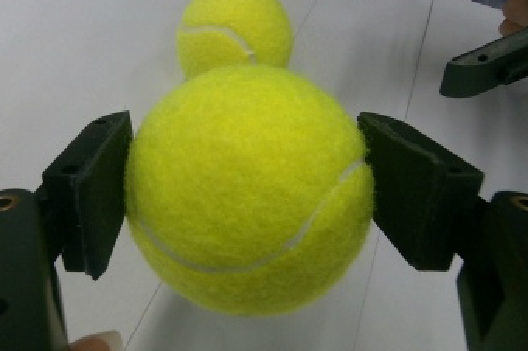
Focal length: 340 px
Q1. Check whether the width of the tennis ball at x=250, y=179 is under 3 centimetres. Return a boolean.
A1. False

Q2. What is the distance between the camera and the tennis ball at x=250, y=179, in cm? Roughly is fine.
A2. 8 centimetres.

